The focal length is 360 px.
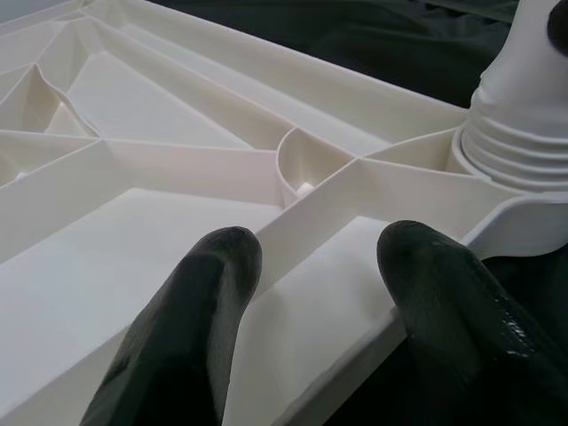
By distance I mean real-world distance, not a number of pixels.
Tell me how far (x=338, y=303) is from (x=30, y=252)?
0.464ft

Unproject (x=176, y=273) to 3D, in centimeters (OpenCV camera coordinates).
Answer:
(-2.2, 1.3, 7.3)

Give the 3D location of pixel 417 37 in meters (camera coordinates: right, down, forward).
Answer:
(0.102, -0.133, 0.279)

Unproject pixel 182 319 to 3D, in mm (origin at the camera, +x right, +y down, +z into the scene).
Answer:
(-17, 18, 60)

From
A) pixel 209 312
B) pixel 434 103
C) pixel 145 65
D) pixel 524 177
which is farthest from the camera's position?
pixel 145 65

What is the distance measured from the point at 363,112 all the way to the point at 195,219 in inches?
4.24

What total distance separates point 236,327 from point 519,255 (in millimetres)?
105

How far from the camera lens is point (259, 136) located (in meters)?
0.200

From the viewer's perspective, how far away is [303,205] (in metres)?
0.139

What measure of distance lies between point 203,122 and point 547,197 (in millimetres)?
176

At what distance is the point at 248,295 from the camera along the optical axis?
0.094 metres

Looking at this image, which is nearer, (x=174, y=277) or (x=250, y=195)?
(x=174, y=277)

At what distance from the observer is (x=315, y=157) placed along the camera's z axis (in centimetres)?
17.0

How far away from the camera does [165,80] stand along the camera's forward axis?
0.812 feet

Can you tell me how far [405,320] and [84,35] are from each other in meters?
0.331

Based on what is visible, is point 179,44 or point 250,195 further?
point 179,44

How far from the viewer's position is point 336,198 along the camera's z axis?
0.145m

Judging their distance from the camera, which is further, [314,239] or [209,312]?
[314,239]

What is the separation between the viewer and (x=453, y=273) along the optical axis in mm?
69

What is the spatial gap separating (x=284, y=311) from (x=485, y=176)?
3.41 inches

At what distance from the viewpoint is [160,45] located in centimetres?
30.4

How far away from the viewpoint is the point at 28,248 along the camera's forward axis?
167 mm

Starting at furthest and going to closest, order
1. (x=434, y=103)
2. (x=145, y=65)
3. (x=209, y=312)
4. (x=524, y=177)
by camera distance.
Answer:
(x=145, y=65), (x=434, y=103), (x=524, y=177), (x=209, y=312)
